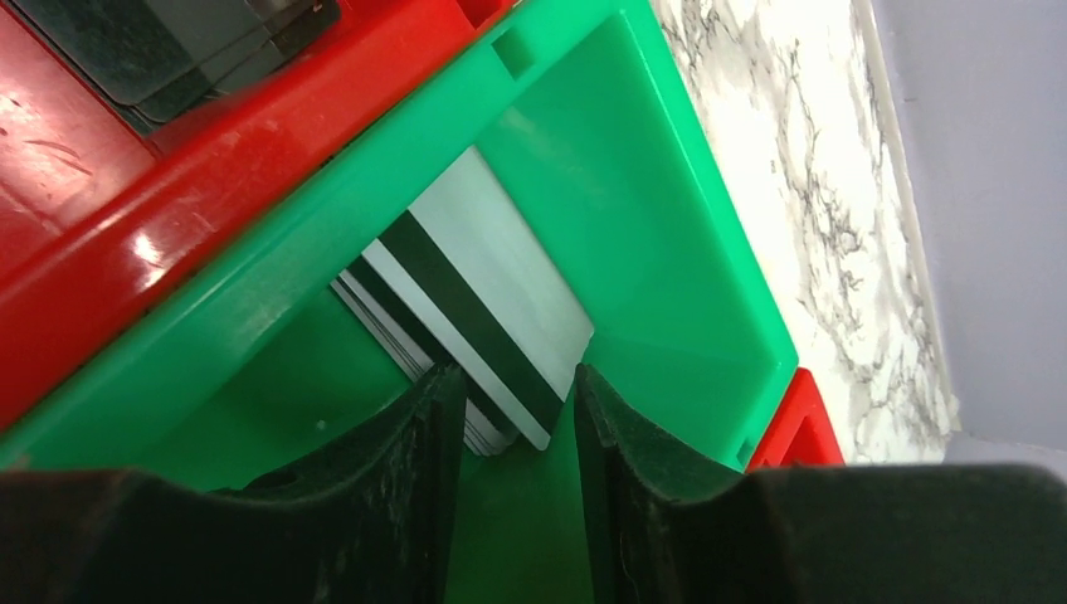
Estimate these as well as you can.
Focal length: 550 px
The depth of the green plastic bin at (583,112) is 12.0 centimetres.
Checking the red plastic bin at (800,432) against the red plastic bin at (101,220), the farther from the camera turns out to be the red plastic bin at (800,432).
